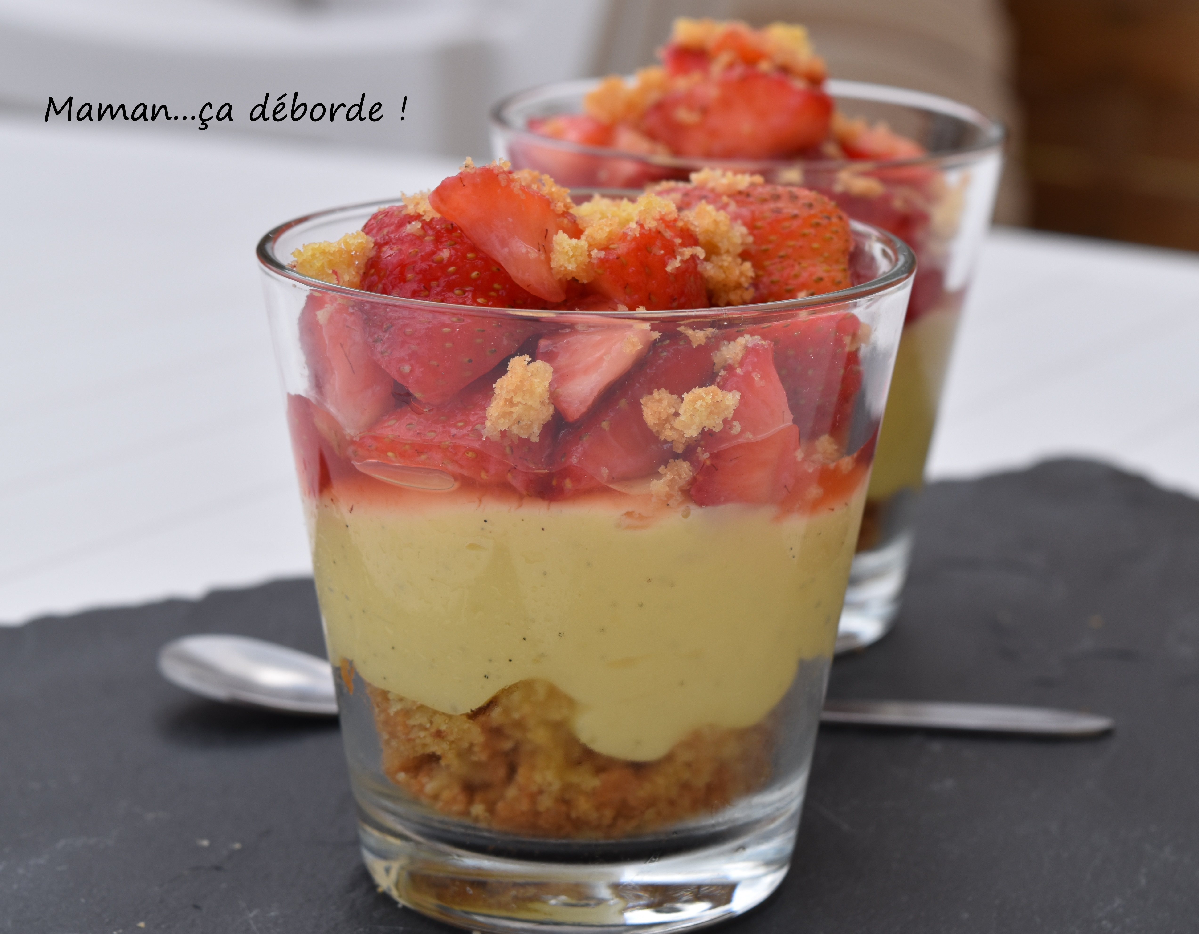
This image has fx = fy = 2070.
Relative to the camera, the layered dessert at [582, 492] sits at a depth of 242mm.
Measured across, the layered dessert at [582, 492] comes to 78mm.
The overall length of the metal spoon at [317, 693] works out to 148mm.
The length of the red strawberry piece at [454, 442] is about 22mm.
Between the red strawberry piece at [454, 442] and the clear drinking glass at [866, 194], the object deeper in the scene is the clear drinking glass.
The clear drinking glass at [866, 194] is roughly 97mm across.
